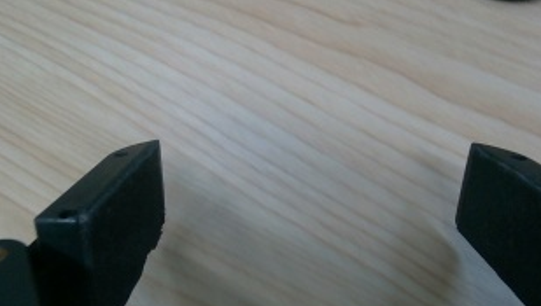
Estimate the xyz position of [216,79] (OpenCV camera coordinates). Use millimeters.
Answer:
(-19, -26, 135)

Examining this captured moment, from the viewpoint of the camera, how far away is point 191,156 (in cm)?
12.0

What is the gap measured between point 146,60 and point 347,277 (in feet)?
0.335

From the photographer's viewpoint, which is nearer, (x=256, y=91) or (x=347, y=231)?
(x=347, y=231)

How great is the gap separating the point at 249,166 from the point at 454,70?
82 millimetres

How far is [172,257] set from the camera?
105mm

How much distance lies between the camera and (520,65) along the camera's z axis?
13.7 centimetres

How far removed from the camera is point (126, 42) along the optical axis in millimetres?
145

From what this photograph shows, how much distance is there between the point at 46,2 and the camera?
156mm

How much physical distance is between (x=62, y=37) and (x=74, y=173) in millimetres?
62

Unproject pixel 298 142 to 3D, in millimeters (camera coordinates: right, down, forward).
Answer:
(9, -3, 122)

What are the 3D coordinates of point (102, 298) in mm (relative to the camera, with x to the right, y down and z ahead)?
(-29, 25, 67)

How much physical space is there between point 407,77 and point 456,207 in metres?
0.049

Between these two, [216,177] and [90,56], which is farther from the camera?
[90,56]

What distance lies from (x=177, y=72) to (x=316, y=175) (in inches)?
2.48

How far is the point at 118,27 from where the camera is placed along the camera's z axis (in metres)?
0.149

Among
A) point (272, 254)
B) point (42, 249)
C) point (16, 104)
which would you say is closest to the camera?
point (42, 249)

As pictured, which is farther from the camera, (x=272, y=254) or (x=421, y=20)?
(x=421, y=20)

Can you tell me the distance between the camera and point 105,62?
14.0 centimetres

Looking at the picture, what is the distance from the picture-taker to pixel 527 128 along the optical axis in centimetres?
12.4

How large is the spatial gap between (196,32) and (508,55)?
0.386 feet

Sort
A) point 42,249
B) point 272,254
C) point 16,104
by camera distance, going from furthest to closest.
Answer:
point 16,104, point 272,254, point 42,249

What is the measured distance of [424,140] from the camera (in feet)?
0.400
